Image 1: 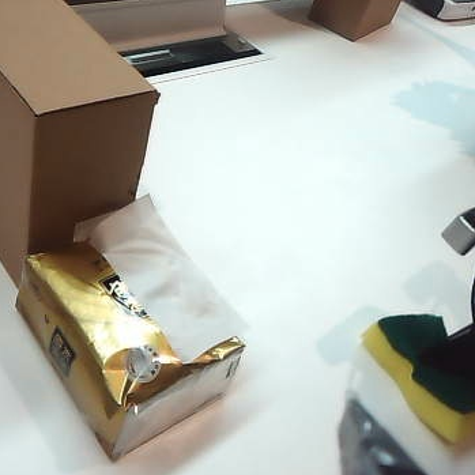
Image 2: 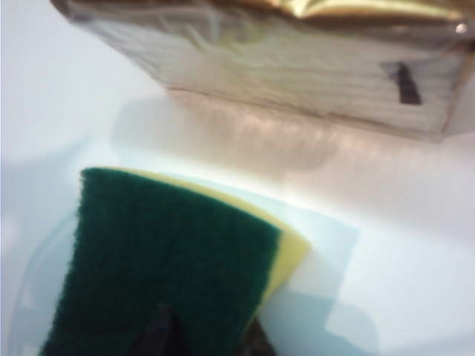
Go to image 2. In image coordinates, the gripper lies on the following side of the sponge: right.
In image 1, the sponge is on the right.
